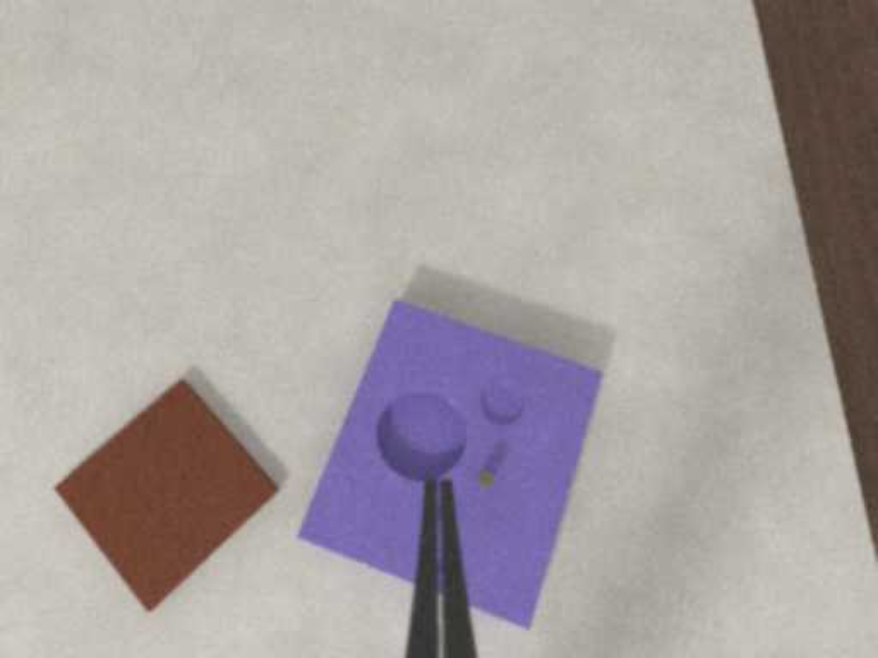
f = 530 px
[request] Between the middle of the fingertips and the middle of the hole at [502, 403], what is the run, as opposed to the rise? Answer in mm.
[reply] 63 mm
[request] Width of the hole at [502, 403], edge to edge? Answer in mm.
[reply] 27 mm
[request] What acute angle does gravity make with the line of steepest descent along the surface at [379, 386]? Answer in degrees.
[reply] 90°
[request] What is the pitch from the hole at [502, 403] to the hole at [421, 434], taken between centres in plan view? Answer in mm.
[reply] 52 mm
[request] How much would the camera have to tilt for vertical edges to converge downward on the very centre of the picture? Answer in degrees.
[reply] 16°
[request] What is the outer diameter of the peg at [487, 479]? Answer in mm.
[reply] 8 mm
